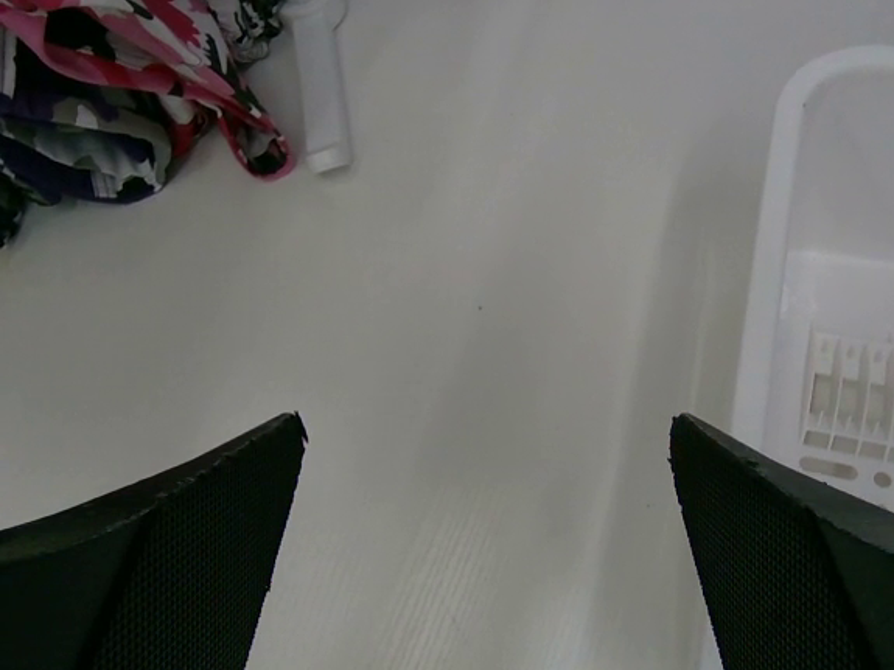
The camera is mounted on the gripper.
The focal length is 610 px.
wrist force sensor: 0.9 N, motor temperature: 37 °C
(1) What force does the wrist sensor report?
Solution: 0.9 N
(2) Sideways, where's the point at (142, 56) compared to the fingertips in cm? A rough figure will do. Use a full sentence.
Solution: The lateral shift required before the jaws line up with the point at (142, 56) is 22cm left.
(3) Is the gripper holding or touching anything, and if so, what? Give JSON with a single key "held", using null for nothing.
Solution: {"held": null}
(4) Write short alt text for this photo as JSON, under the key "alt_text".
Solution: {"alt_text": "Two dark gripper fingers over a pale surface, with colourful patterned fabric at the top left and a white container at the right."}
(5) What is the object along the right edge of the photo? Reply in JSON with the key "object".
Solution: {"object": "white plastic basket"}
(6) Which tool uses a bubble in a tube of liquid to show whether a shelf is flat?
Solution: a spirit level
